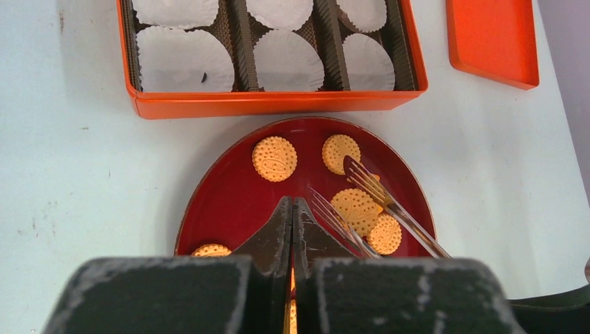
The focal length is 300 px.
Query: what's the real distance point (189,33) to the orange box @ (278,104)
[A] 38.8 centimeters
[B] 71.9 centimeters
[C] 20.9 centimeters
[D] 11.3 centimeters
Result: [D] 11.3 centimeters
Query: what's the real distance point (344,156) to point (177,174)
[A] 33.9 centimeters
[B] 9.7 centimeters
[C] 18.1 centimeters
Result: [C] 18.1 centimeters
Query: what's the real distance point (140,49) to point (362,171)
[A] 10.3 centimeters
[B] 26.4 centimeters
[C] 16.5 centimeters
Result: [B] 26.4 centimeters
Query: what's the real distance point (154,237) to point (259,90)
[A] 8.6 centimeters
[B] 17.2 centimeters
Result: [B] 17.2 centimeters
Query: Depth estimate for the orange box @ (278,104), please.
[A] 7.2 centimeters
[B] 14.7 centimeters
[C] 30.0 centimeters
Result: [C] 30.0 centimeters
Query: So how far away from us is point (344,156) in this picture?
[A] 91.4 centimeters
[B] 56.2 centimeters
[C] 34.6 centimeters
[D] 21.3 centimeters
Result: [C] 34.6 centimeters
